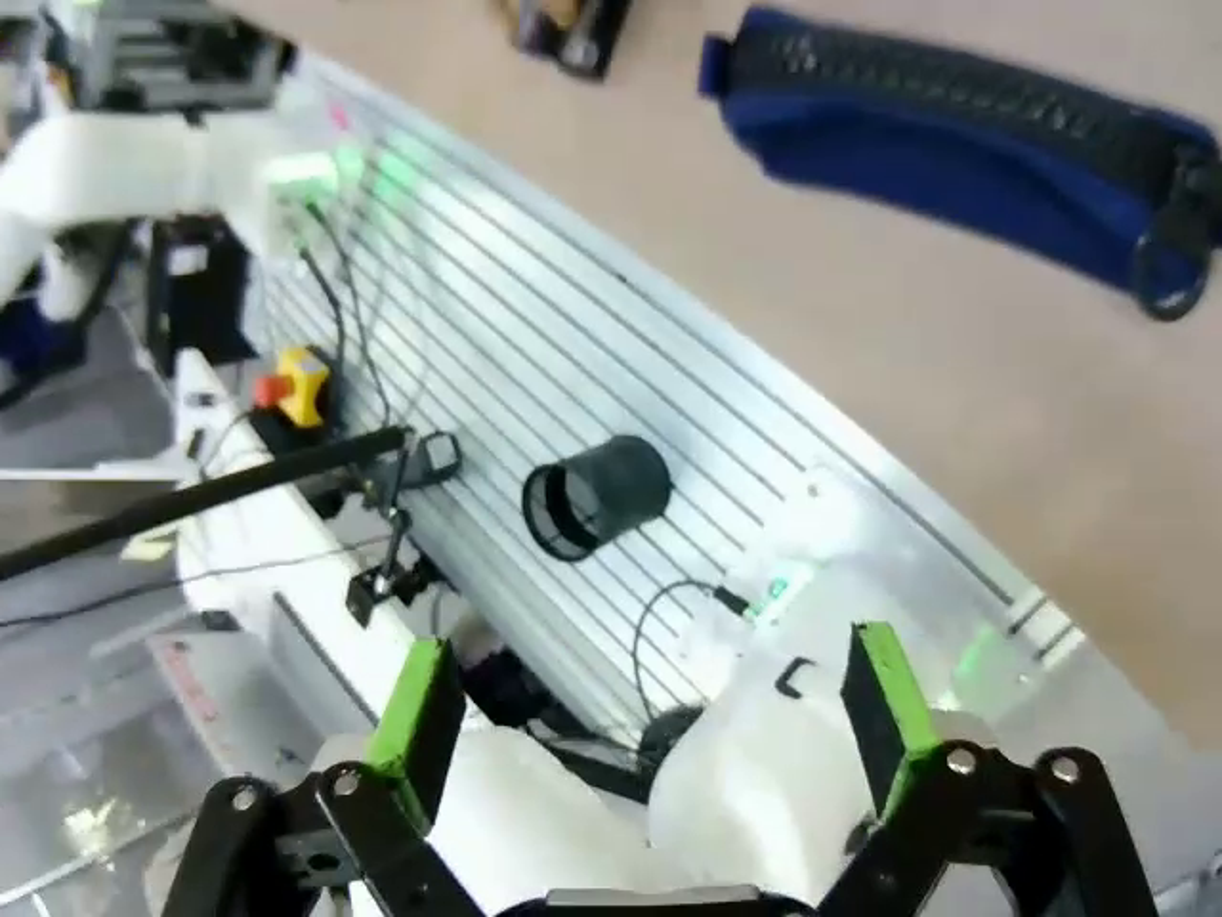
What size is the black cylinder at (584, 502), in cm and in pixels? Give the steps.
Real size ≈ 12.4 cm
Opposite edges: (528, 526), (667, 469)
Apparent size = sqrt((667 - 528)^2 + (526 - 469)^2) = 150 px
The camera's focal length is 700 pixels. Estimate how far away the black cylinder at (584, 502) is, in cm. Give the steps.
Depth = focal length * real size / apparent size = 700 * 12.4 / 150 = 57.9 cm
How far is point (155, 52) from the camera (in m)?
1.657
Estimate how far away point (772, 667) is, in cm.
40.2
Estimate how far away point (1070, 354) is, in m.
0.260
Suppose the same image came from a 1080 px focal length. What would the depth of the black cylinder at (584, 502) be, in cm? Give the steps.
Depth = focal length * real size / apparent size = 1080 * 12.4 / 150 = 89.3 cm
